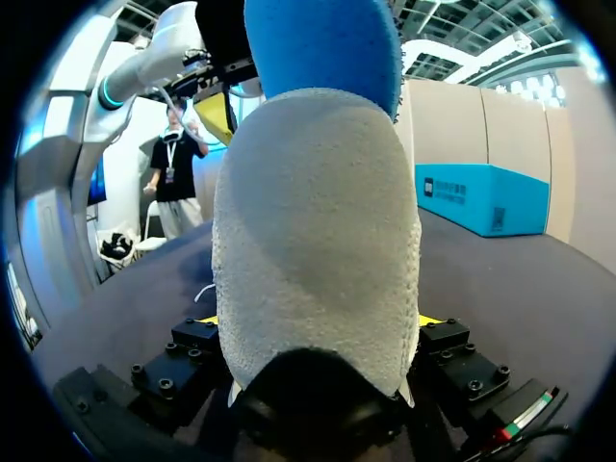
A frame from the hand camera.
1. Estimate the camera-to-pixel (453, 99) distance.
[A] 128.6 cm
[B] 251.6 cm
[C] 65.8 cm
A
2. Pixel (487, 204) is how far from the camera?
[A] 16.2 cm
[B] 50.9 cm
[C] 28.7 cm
C
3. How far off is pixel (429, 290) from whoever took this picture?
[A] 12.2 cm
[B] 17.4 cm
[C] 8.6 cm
B
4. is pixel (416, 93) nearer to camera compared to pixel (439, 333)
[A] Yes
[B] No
B
